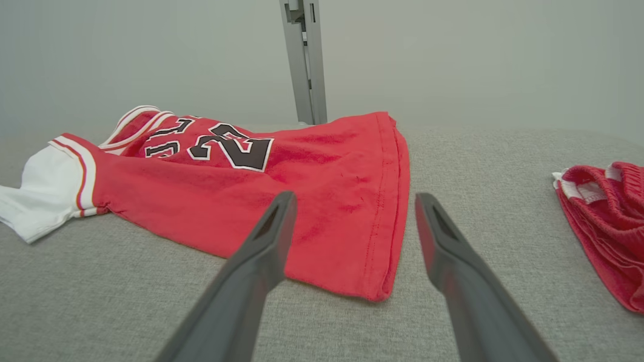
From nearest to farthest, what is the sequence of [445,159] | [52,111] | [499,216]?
1. [499,216]
2. [445,159]
3. [52,111]

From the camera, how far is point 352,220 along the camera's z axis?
251 mm

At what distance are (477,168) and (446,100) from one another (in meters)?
0.42

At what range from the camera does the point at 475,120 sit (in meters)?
0.69

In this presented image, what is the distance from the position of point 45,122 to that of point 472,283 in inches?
47.25

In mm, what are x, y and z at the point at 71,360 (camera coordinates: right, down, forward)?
(-154, 110, 188)

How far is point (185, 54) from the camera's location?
714mm

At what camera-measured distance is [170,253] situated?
0.24 m

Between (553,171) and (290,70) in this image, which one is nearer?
(553,171)

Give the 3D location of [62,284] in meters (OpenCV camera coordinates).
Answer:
(-0.195, 0.078, 0.232)

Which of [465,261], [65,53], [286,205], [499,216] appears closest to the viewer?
[465,261]

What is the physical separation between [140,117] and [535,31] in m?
0.71

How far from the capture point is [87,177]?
314 millimetres

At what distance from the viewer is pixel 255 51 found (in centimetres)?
68.2

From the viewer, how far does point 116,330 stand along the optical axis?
20.0 centimetres

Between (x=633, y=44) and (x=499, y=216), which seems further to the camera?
(x=633, y=44)

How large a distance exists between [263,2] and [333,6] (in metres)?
0.15

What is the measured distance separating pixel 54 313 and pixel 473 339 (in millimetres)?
272

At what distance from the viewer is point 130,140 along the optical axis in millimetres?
355

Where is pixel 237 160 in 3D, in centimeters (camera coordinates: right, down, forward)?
(-8.3, -2.0, 30.1)

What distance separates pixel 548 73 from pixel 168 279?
77.2cm

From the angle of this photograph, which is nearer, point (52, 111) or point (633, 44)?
point (633, 44)

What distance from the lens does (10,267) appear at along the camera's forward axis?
0.825 ft
